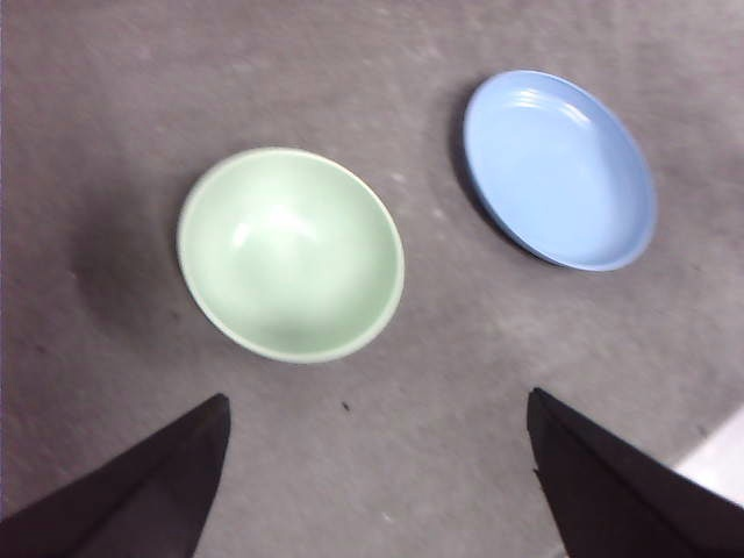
How far ahead of your fingertips is the green bowl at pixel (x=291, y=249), counting only the way the gripper faces? Use a full sentence. Answer: For the fingertips to be even with the green bowl, the arm must advance 24.8 cm.
How far ahead of your fingertips is the blue plate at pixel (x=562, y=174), counting only the way the gripper faces? Use a full sentence. Answer: For the fingertips to be even with the blue plate, the arm must advance 39.6 cm.
The blue plate is on the left or the right of the end effector? Use a full sentence. Answer: The blue plate is positioned to the gripper's right.
